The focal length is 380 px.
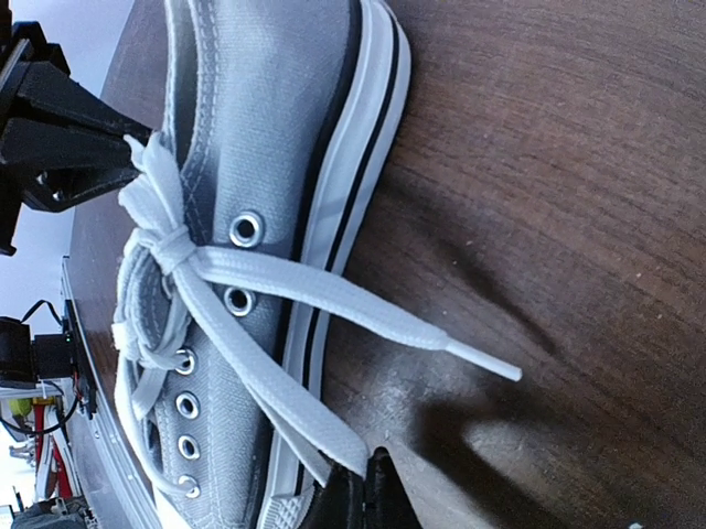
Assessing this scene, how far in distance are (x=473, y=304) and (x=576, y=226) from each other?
3.3 centimetres

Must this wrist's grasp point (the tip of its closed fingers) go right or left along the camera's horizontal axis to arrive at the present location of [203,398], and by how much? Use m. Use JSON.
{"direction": "left", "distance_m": 0.047}

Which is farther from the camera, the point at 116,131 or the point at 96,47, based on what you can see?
the point at 96,47

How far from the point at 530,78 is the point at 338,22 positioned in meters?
0.052

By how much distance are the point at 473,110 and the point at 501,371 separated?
70mm

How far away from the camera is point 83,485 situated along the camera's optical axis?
1.922ft

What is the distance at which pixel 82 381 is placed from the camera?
374 mm

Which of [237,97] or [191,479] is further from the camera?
[191,479]

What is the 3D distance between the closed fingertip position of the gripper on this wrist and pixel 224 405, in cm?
4.3

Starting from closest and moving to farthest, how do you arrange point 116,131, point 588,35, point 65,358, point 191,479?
point 588,35, point 191,479, point 116,131, point 65,358

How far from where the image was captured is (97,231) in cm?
34.4

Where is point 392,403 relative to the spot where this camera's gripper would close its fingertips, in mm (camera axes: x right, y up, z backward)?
(9, 12, -16)

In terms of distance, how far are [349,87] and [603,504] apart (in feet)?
0.413

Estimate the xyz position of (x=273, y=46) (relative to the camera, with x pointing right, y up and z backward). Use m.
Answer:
(-0.020, 0.049, -0.075)

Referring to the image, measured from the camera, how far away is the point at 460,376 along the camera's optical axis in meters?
0.095

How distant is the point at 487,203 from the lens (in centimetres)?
9.2

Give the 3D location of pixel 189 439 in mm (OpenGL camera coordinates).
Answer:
(-54, -56, -101)

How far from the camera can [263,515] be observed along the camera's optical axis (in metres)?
0.109

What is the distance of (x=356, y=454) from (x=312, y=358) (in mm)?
43

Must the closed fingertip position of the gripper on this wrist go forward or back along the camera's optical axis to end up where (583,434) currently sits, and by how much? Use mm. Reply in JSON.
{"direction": "back", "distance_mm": 19}

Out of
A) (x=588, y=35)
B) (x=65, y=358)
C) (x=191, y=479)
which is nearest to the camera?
(x=588, y=35)

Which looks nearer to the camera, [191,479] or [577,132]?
[577,132]

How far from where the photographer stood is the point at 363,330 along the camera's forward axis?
0.115m

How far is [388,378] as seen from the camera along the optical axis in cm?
10.9

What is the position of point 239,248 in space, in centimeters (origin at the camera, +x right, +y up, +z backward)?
(-2.8, 0.3, -8.6)

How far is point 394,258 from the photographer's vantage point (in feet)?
0.358

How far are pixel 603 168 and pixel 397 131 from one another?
0.061m
